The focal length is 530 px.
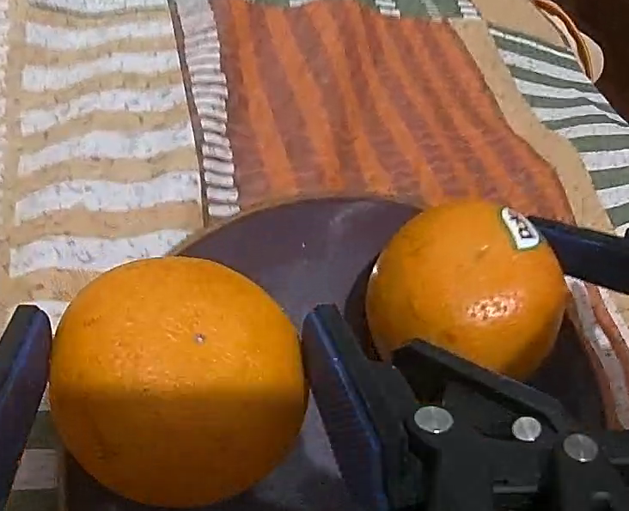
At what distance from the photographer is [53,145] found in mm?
192

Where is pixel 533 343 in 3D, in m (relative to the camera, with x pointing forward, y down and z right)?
(0.151, 0.028, 0.068)

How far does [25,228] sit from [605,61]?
7.236 feet

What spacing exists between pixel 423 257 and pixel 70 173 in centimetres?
13.3

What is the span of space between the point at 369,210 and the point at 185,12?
13.9cm

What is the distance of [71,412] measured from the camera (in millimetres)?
102

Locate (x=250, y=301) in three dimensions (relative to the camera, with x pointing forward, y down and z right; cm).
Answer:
(12.0, 1.0, -1.4)

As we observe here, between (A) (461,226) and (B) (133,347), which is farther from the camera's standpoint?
(A) (461,226)

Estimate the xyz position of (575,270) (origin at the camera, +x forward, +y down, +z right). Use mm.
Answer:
(174, 8, 95)

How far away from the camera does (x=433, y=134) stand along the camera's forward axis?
10.16 inches

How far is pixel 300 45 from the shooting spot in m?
0.252

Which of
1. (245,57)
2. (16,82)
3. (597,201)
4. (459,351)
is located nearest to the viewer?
(459,351)

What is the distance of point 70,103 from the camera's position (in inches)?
7.99

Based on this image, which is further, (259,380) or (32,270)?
(32,270)

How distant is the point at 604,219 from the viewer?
267mm

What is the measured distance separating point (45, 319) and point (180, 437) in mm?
39

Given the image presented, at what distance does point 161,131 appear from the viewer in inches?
8.04

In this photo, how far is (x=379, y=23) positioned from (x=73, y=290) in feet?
0.751

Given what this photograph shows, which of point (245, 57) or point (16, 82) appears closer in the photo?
point (16, 82)

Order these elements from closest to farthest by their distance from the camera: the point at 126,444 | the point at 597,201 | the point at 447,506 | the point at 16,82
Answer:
the point at 447,506
the point at 126,444
the point at 16,82
the point at 597,201

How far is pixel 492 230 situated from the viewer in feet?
0.530

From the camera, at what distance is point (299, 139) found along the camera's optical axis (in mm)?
226

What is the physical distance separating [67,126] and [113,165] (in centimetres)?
3.0
